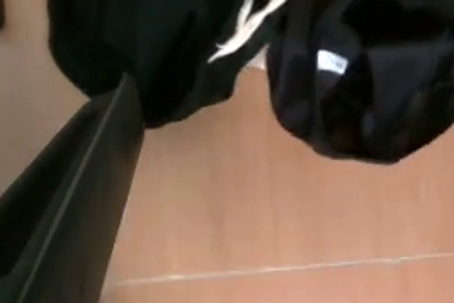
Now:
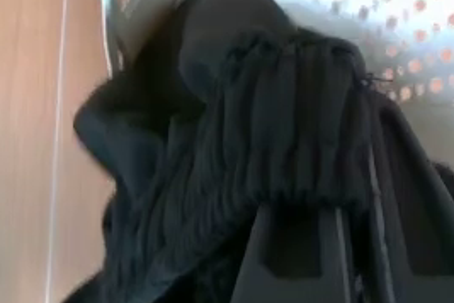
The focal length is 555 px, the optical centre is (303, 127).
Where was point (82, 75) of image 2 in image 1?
out of view
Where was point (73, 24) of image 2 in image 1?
out of view
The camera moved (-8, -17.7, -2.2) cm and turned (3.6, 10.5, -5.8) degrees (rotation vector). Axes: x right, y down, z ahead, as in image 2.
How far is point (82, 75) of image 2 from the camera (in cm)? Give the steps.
In image 1: out of view, so can't triangulate
Depth by eye ~ 74.3 cm
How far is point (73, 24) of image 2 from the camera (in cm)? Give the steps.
In image 1: out of view, so can't triangulate
Depth by eye ~ 74.8 cm
